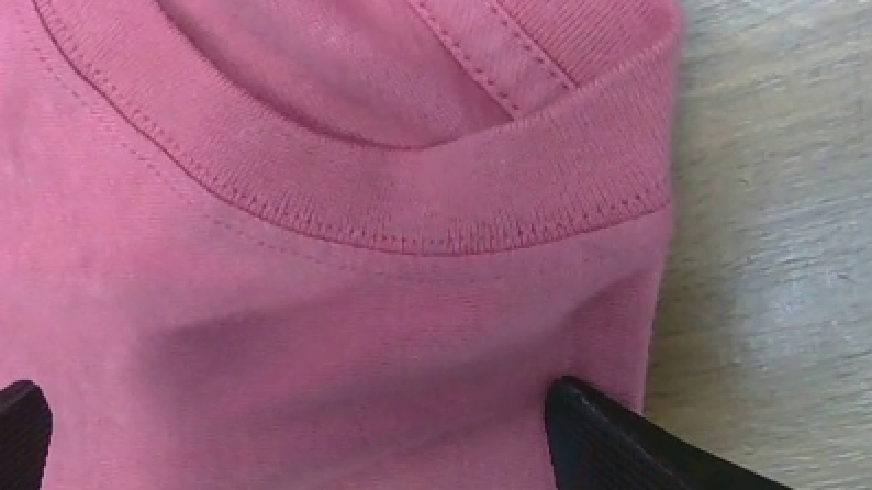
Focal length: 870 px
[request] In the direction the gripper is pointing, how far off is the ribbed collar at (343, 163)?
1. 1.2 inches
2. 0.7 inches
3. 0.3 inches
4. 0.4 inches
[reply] 1
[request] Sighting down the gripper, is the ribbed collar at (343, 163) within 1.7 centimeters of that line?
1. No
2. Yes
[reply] 1
